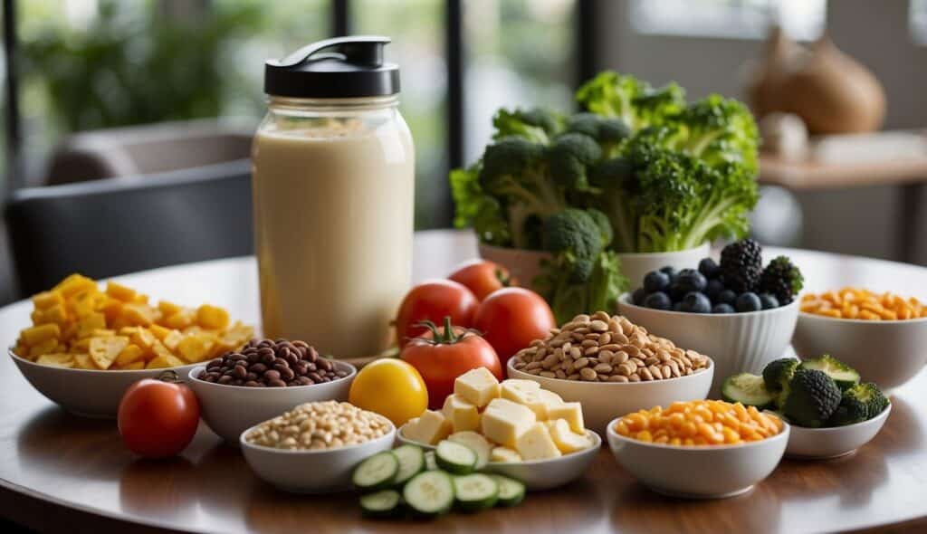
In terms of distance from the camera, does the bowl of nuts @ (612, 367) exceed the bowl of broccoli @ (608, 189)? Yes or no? no
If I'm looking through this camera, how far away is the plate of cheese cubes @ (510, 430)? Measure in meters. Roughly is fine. 1.12 m
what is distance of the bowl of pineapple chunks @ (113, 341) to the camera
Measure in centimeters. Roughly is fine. 128 cm
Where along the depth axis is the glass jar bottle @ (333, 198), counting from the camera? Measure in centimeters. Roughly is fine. 134 cm
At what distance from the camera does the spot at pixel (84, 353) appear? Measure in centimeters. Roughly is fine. 128 cm
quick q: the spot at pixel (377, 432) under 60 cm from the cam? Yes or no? no
